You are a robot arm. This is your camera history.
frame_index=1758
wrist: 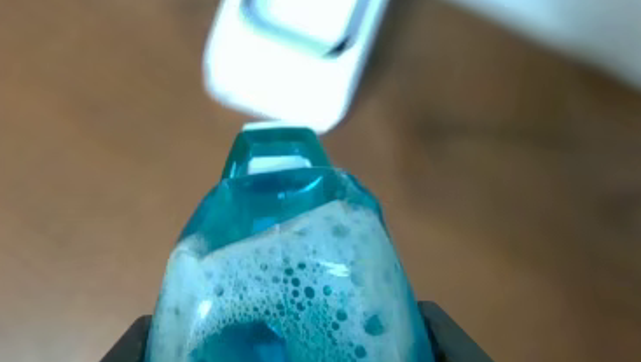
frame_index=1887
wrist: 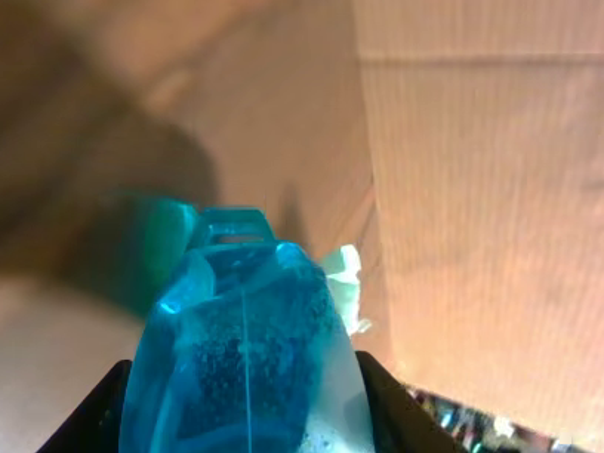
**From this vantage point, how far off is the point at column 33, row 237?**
Depth: 12.1 cm.

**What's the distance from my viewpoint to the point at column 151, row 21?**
Roughly 14.9 cm.

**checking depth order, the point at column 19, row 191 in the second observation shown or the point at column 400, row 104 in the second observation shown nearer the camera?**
The closer one is the point at column 19, row 191 in the second observation shown.

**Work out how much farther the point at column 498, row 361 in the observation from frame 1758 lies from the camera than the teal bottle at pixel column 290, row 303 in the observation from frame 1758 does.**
Depth difference is 28.8 cm.

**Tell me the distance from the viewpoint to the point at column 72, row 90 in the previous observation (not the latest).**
Depth: 38.0 cm.

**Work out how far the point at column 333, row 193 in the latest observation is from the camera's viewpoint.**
It's about 31.8 cm away.

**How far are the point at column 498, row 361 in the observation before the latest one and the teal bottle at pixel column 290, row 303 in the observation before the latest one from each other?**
About 32.4 cm, straight-line.

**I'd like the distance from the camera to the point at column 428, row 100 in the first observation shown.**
The point at column 428, row 100 in the first observation shown sits about 40.0 cm away.

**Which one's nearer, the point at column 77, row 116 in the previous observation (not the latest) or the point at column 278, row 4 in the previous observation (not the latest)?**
The point at column 278, row 4 in the previous observation (not the latest) is in front.

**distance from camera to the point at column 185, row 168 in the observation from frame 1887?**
That's 17.6 cm.

